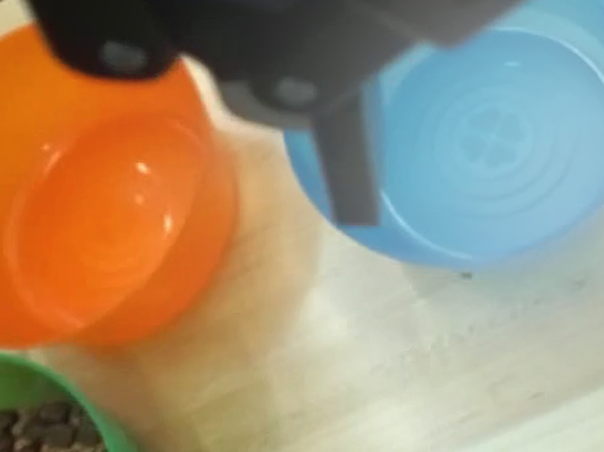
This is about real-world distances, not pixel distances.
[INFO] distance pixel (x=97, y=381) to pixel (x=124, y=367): 0.6 in
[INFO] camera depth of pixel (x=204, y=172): 16.5 in
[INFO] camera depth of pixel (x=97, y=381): 17.9 in
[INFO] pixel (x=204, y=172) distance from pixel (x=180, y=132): 2.4 in
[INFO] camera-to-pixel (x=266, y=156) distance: 18.0 in
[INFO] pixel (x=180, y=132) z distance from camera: 18.7 in
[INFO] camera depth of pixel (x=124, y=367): 17.7 in
